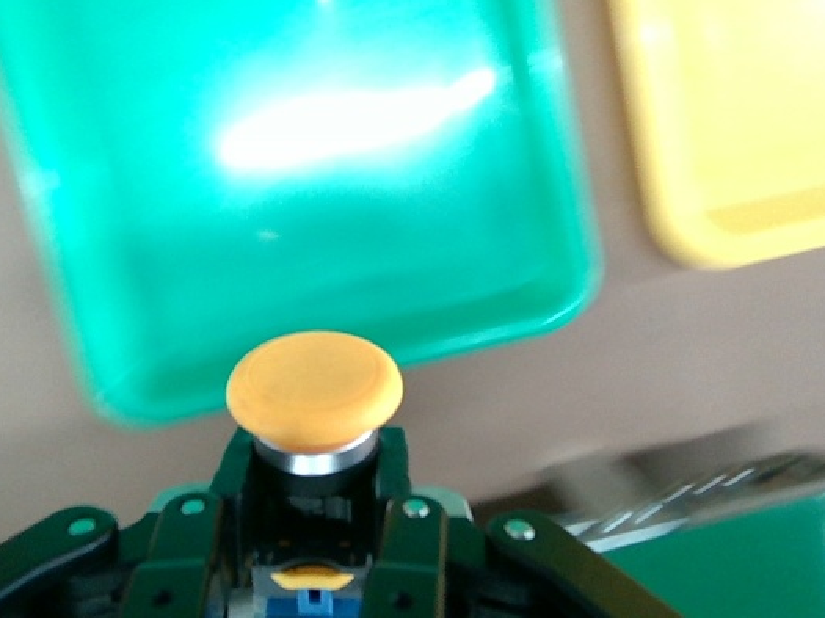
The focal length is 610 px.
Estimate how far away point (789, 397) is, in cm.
33.1
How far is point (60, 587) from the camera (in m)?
0.099
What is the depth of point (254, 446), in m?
0.144
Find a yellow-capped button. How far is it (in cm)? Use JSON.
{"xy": [314, 389], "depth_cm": 13.1}
